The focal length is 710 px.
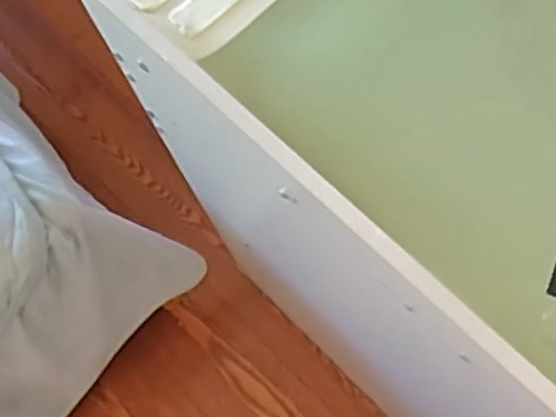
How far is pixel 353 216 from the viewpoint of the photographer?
0.421m

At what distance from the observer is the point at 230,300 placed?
1.188 metres

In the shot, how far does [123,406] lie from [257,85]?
79.1 centimetres

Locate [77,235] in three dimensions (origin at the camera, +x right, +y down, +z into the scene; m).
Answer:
(-0.222, 0.031, 0.826)

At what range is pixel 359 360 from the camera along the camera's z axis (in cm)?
114.8

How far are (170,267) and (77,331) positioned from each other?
0.492 ft

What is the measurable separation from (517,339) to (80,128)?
105.6 cm

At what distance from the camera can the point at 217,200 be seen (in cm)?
116.8

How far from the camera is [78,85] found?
4.432 feet

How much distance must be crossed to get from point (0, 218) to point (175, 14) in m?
0.366

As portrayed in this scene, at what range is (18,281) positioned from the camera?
787 millimetres

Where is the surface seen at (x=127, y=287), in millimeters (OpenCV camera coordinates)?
(-196, 105, 966)

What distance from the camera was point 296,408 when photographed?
3.694 feet

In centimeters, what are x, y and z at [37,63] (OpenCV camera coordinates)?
(-45.1, -27.6, 140.4)

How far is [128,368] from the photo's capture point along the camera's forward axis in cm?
117.0

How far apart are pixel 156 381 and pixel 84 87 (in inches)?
21.84

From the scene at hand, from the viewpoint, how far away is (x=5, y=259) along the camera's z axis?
2.567ft
